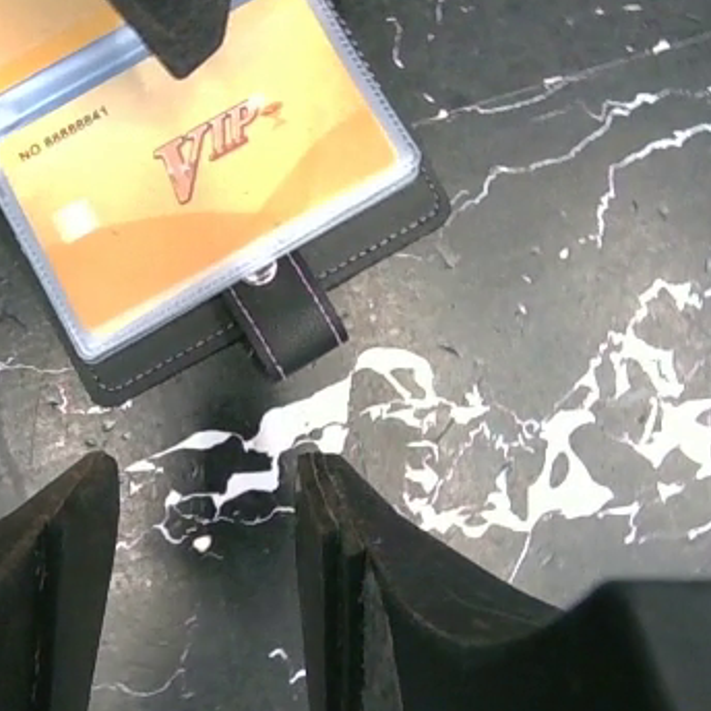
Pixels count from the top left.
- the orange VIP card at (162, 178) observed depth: 19.9 cm
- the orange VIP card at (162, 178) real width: 5.5 cm
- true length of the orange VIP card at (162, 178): 8.7 cm
